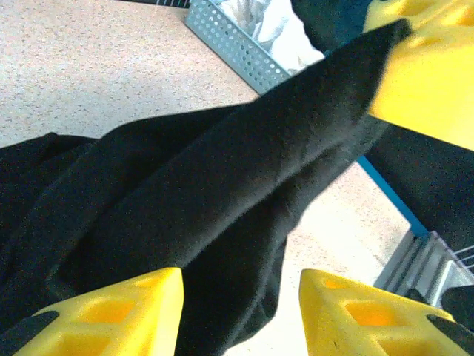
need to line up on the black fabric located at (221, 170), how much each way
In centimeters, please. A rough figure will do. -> left by 1 cm, then up by 3 cm
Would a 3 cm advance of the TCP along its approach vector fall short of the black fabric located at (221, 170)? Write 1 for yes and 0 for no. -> 0
